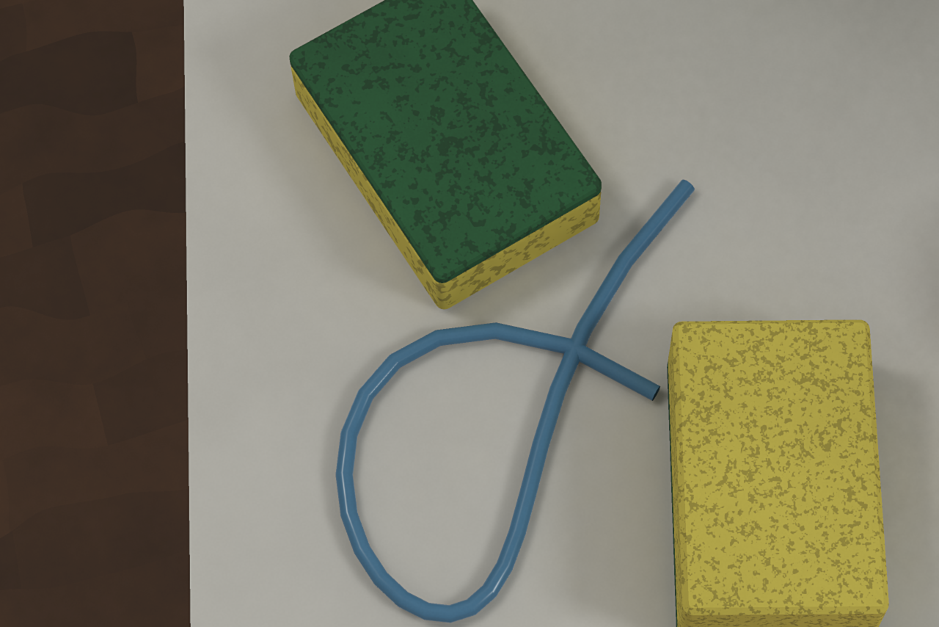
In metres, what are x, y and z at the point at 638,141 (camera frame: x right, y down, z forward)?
(0.065, -0.066, 0.949)

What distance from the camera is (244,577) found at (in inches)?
34.86

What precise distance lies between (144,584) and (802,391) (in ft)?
2.914

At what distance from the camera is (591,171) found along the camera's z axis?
0.909 m

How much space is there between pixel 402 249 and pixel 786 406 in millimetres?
158

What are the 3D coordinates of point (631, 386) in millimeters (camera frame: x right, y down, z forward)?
(59, 27, 905)

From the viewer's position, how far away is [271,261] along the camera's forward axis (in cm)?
93.2

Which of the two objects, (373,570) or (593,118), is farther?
(593,118)

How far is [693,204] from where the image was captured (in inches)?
36.93

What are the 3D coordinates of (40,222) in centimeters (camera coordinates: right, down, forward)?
(-30.7, -6.5, 177.9)

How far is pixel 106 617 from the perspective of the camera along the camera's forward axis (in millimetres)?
1666

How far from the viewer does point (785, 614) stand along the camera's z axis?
83.9cm

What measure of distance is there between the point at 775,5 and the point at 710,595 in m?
0.255

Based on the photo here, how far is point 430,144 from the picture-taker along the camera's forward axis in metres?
0.915

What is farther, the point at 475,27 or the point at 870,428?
the point at 475,27

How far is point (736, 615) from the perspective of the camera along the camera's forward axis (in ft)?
2.756

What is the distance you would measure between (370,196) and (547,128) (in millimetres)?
71

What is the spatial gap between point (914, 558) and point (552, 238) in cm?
17.6

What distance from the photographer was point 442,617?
0.873 metres

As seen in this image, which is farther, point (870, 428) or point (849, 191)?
point (849, 191)
